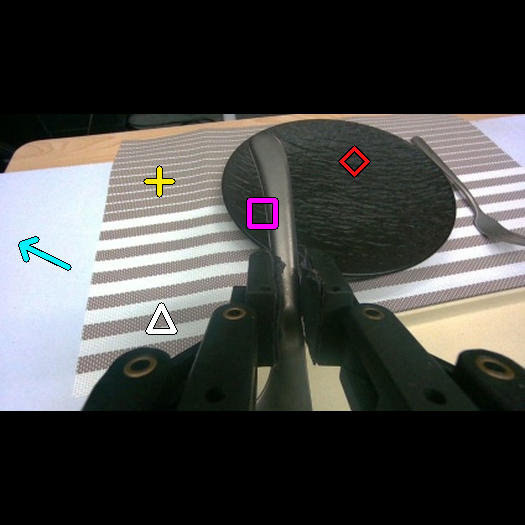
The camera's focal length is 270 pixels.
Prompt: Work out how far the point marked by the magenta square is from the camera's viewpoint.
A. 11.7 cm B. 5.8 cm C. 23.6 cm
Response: C.

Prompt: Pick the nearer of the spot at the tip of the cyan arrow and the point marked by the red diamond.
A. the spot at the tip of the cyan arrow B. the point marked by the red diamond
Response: A.

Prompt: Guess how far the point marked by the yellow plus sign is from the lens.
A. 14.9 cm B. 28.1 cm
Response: B.

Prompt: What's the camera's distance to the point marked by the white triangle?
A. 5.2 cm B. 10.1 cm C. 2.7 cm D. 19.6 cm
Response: D.

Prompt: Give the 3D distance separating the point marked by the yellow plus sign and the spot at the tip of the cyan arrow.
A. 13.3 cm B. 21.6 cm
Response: A.

